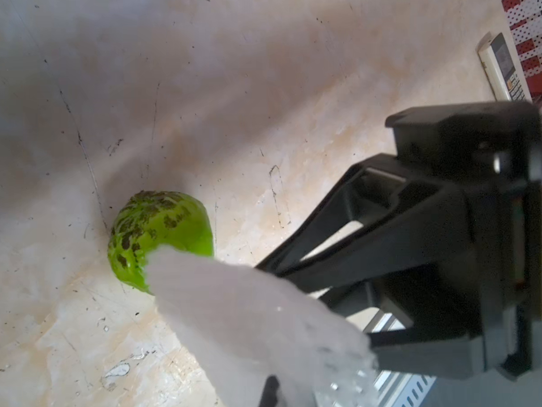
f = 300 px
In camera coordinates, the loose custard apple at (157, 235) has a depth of 18.7 centimeters.
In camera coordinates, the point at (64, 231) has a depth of 22.3 centimeters.
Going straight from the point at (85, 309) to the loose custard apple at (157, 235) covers 9.6 centimeters.
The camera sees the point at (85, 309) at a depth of 22.6 centimeters.
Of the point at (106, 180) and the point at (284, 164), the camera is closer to the point at (106, 180).
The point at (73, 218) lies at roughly 22.6 centimeters from the camera.
